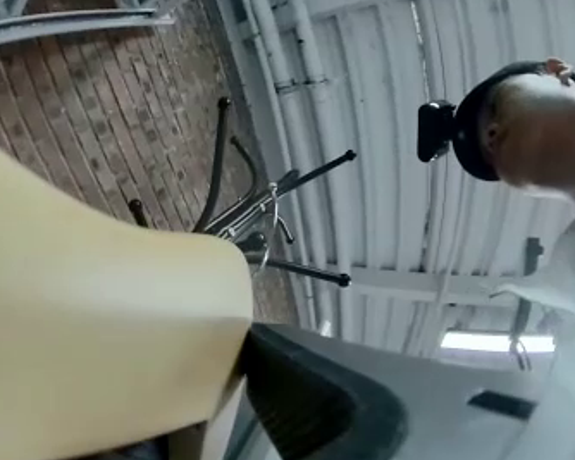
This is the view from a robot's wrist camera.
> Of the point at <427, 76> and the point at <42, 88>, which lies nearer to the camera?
point at <42, 88>
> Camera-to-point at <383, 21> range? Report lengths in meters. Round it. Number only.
1.2
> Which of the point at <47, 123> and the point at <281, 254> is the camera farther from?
point at <281, 254>
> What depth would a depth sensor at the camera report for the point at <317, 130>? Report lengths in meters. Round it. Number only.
1.3
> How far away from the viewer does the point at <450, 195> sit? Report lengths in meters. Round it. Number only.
1.7
